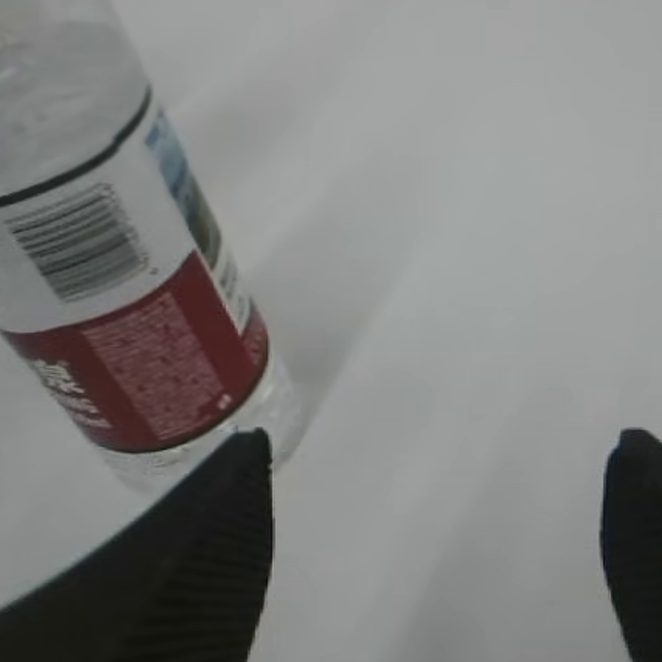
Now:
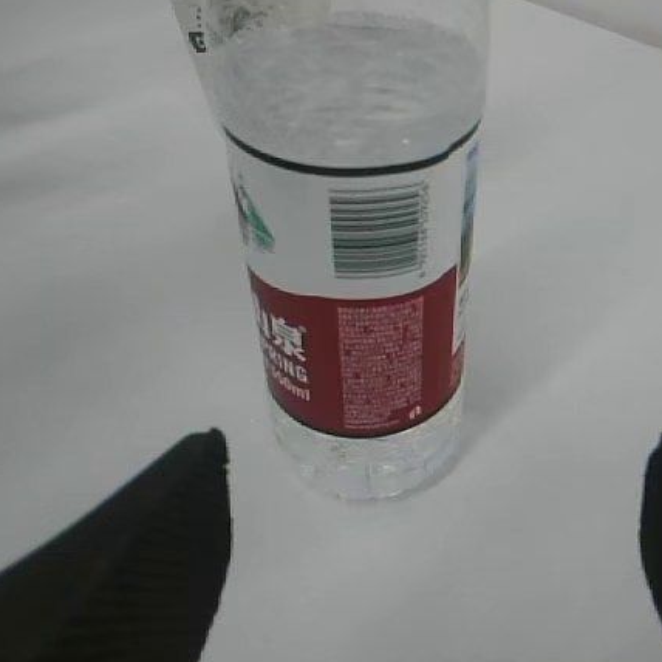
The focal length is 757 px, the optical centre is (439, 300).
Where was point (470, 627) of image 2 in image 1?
[346, 578]
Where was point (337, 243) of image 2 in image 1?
[46, 270]
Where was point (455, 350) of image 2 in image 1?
[242, 330]
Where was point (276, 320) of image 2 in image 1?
[38, 364]
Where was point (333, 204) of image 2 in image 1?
[17, 234]
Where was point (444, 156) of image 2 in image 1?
[113, 150]
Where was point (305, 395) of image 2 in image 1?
[104, 424]
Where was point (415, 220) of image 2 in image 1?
[114, 222]
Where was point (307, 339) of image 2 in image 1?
[73, 371]
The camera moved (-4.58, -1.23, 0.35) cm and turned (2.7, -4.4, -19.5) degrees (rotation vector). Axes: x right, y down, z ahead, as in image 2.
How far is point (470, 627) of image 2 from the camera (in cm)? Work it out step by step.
Match in image 1: (346, 578)
Lens distortion: small
With the camera's turn undone = (346, 578) rotated by (-2.7, 4.4, 19.5) degrees = (309, 577)
Parallax in x = 309 - 470 = -161 px
Pixels from centre = 309 - 439 = -130 px
Depth = (focal length * move right - pixels from centre * move ahead) / parallax = (757 * (-4.58) - (-130) * 0.35) / (-161) = (-3467.06 - (-45.5)) / (-161) = -3421.56 / (-161) = 21.3 cm
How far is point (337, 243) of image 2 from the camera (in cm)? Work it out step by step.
Match in image 1: (46, 270)
Lens distortion: small
With the camera's turn undone = (46, 270) rotated by (-2.7, 4.4, 19.5) degrees = (143, 191)
Parallax in x = 143 - 337 = -194 px
Pixels from centre = 143 - 439 = -296 px
Depth = (focal length * move right - pixels from centre * move ahead) / parallax = (757 * (-4.58) - (-296) * 0.35) / (-194) = (-3467.06 - (-103.6)) / (-194) = -3363.46 / (-194) = 17.3 cm
